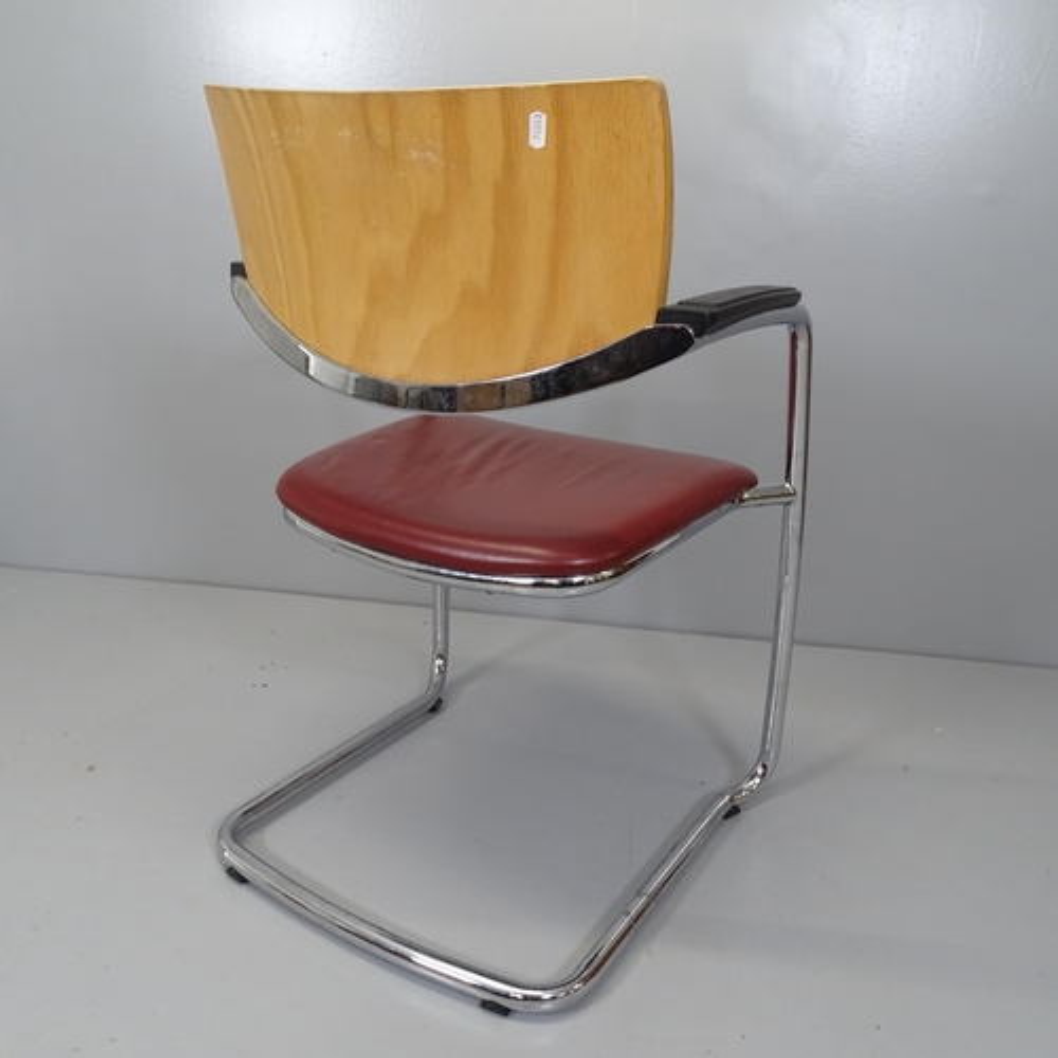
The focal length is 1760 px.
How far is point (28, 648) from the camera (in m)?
2.514
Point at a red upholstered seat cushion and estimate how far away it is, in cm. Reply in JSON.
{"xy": [506, 496], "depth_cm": 177.0}
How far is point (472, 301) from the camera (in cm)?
160.1
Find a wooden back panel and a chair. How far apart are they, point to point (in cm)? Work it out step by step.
Wooden back panel: pixel (451, 219), depth ≈ 156.7 cm
Chair: pixel (462, 333), depth ≈ 162.0 cm
Difference in the image plane ≈ 9.6 cm
Depth difference = 162.0 - 156.7 = 5.3 cm
Total distance = √(difference in the image plane² + depth difference²) = √(9.6² + 5.3²) = 11.0 cm
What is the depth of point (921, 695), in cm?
240.4
